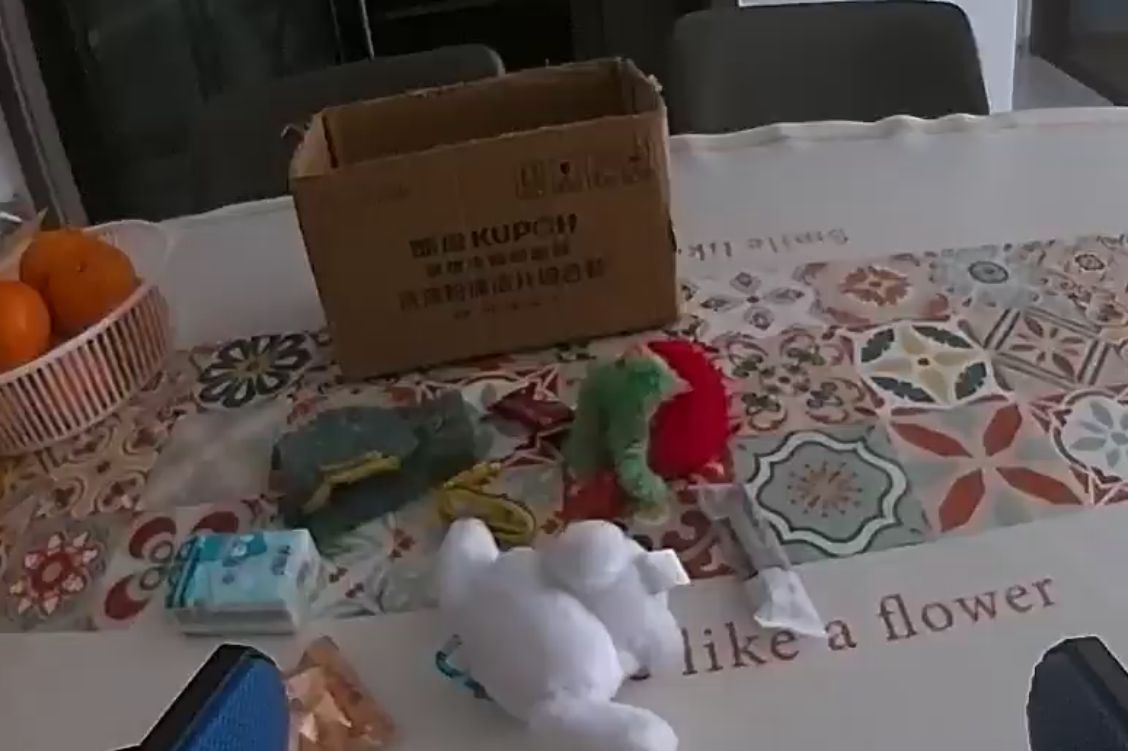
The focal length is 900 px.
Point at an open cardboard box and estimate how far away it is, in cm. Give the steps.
Location: (495, 224)
Edge pixels: (305, 250), (669, 185)
Span in the image = √((669 − 305)² + (250 − 185)²) = 370 px
True span ≈ 22.9 cm
Distance = focal length × true span ÷ span in the image = 900 × 22.9 ÷ 370 = 55.7 cm
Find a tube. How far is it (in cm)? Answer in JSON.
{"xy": [767, 572], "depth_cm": 40.4}
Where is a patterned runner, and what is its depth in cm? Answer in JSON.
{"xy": [1077, 380], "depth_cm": 52.4}
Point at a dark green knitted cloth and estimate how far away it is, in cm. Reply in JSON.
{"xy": [371, 465], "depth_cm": 46.8}
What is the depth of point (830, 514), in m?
0.454
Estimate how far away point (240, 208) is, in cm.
87.7
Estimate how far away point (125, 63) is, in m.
1.612
